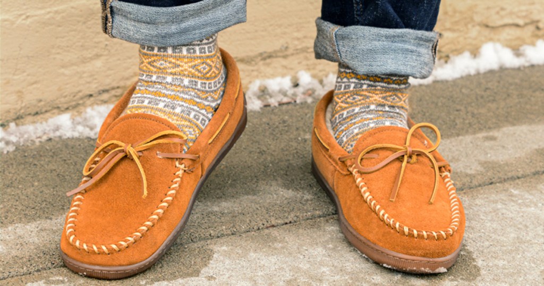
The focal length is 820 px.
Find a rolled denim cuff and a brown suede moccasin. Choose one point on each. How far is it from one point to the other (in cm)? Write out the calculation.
Rolled denim cuff: pixel (377, 48), depth: about 100.2 cm
Brown suede moccasin: pixel (143, 186), depth: about 91.9 cm
Offset across the image: about 31.7 cm
Depth offset = 100.2 - 91.9 = 8.3 cm
Distance = sqrt(offset across the image^2 + depth offset^2) = sqrt(31.7^2 + 8.3^2) = 32.8 cm
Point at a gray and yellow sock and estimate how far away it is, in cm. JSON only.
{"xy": [180, 84], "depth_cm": 101.6}
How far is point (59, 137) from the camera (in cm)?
128.3
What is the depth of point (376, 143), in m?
1.00
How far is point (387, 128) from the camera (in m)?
1.02
